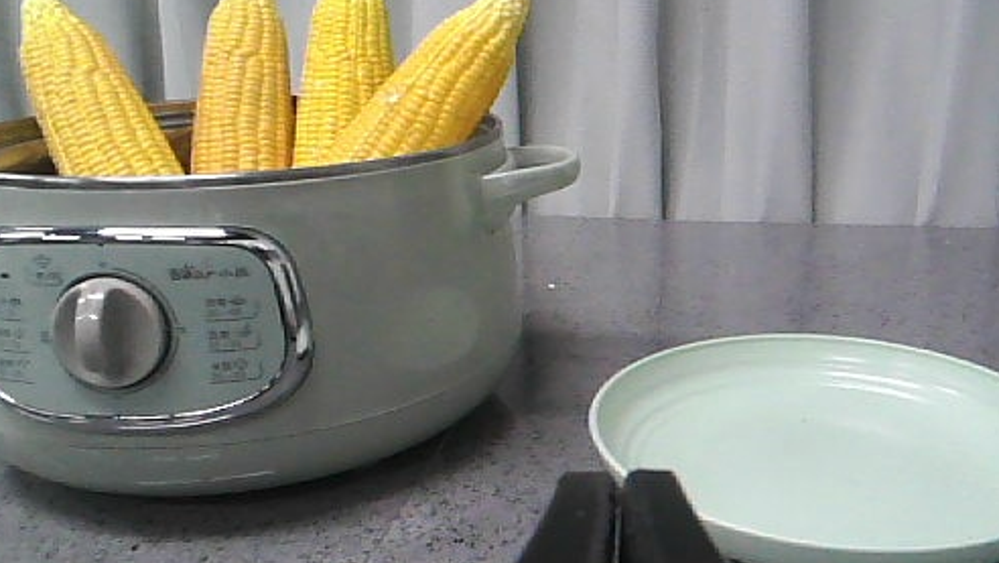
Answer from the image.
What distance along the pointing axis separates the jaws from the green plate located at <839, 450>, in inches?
10.9 in from the fingertips.
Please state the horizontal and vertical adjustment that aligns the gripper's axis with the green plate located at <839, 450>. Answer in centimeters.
It's 9.6 cm to the right and 14.6 cm down.
